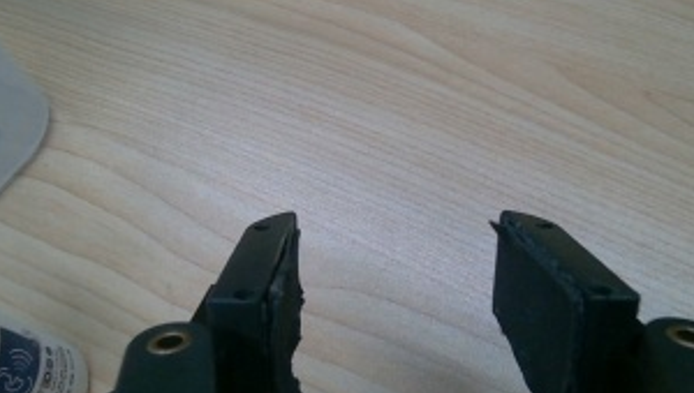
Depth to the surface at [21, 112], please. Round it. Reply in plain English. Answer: Approximately 19 cm.
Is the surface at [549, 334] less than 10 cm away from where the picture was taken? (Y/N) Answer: Y
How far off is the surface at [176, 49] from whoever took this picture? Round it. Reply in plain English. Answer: It's 21 cm away.
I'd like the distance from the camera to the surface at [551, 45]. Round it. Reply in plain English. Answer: Estimated at 19 cm.
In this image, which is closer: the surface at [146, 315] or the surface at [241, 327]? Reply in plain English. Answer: That would be the surface at [241, 327].
